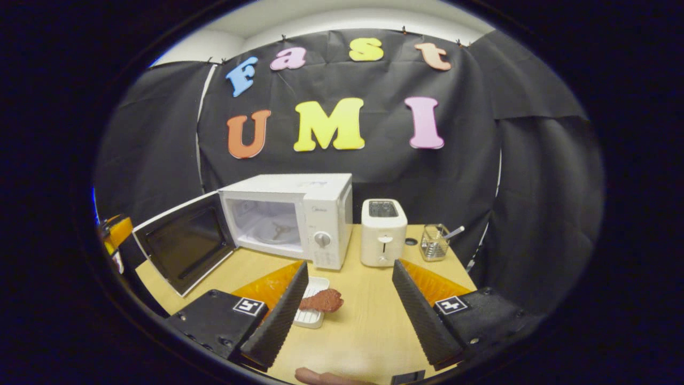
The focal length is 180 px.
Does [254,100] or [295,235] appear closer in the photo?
[295,235]

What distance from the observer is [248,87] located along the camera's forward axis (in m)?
0.735

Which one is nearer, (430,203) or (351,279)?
(351,279)

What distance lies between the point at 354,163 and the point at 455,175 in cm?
50.9

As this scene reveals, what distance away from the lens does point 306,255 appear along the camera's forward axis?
0.497m

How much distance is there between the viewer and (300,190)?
46.7cm

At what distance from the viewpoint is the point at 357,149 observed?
2.587ft

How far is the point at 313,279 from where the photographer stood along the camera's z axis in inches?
15.05

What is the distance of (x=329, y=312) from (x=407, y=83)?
3.366 feet

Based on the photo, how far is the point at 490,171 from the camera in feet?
2.147

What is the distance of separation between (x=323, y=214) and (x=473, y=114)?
2.983 feet

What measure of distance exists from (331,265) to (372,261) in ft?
0.405

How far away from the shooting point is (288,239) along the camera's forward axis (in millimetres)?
555

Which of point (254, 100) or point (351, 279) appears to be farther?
point (254, 100)

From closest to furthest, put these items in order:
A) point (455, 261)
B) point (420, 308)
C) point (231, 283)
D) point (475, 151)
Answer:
point (420, 308) < point (231, 283) < point (455, 261) < point (475, 151)

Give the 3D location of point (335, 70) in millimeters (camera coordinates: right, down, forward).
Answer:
(-45, -771, 694)

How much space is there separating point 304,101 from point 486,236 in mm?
1335

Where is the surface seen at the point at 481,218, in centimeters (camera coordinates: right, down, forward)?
(77.1, 14.1, 73.3)

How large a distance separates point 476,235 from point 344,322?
923mm

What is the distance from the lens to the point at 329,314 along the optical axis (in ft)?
0.975

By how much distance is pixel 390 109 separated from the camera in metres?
0.711

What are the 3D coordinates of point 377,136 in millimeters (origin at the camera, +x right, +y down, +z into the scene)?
(156, -320, 752)

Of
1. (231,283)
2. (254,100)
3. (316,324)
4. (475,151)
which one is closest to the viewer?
(316,324)
